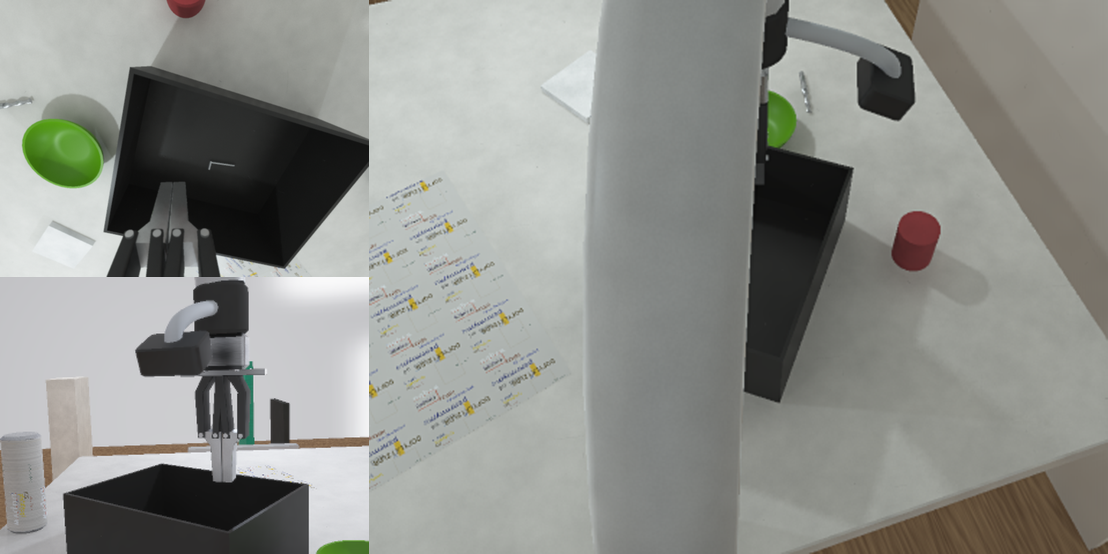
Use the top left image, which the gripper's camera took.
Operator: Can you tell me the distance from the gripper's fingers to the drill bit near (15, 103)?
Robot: The distance separating the drill bit near (15, 103) from the fingertips is 22.5 centimeters.
